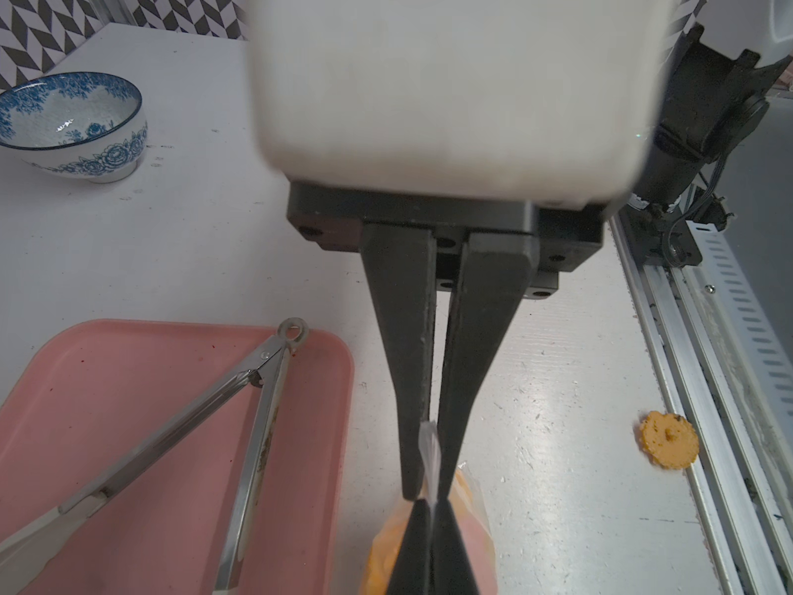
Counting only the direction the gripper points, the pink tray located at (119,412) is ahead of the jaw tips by 115 mm.
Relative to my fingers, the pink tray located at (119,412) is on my left.
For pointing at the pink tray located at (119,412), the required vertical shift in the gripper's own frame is down.
